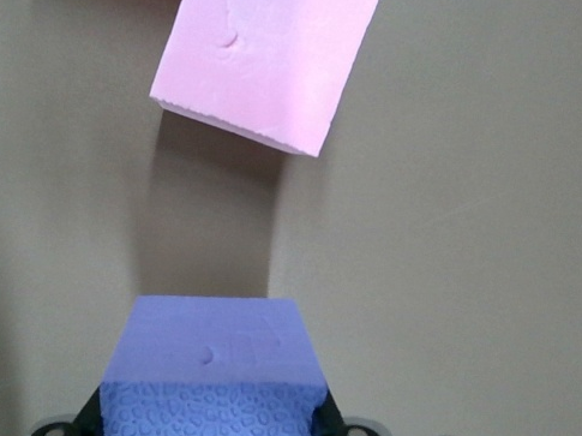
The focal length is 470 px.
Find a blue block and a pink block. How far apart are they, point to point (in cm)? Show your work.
Blue block: at (213, 388), depth ~ 13.4 cm
Pink block: at (274, 16), depth ~ 14.8 cm
Gap in the image plane ~ 11.6 cm
Depth gap = 14.8 - 13.4 = 1.4 cm
Straight-line distance = sqrt(gap in the image plane**2 + depth gap**2) = sqrt(11.6**2 + 1.4**2) = 11.7 cm
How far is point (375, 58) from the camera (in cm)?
21.1
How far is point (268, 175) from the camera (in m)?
0.218
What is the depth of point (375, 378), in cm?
24.4
